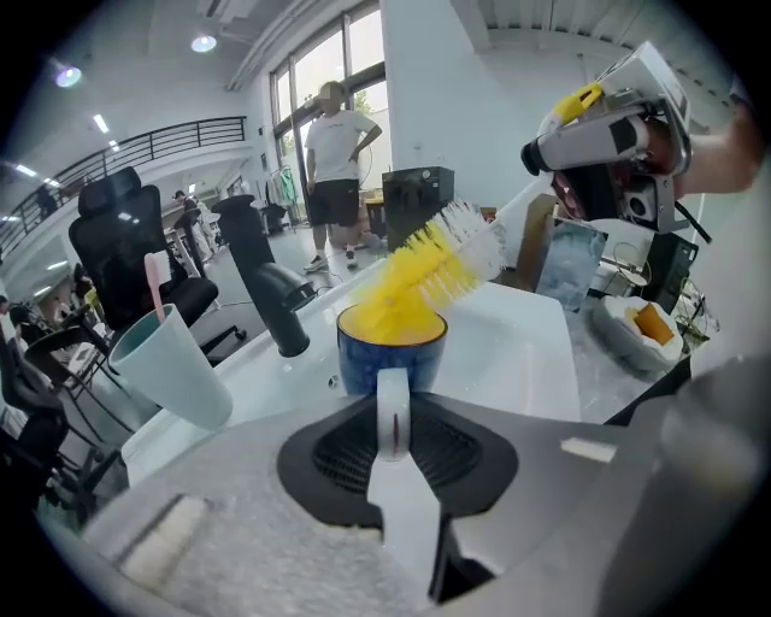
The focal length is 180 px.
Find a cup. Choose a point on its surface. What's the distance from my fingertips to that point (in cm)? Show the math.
Where the fingertips would meet: pixel (400, 386), depth ≈ 11.0 cm
Cup: pixel (363, 358), depth ≈ 10.7 cm
Ahead = object depth - fingertip depth = 10.7 - 11.0 = -0.3 cm
Right of the fingertips ≈ -2.3 cm
Down from the fingertips ≈ -2.0 cm
Total distance = sqrt(ahead^2 + right^2 + down^2) = sqrt((-0.3)^2 + (-2.3)^2 + (-2.0)^2) = 3.1 cm
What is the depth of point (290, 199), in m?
3.50
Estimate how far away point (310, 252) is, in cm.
236.9
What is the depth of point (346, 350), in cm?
11.1
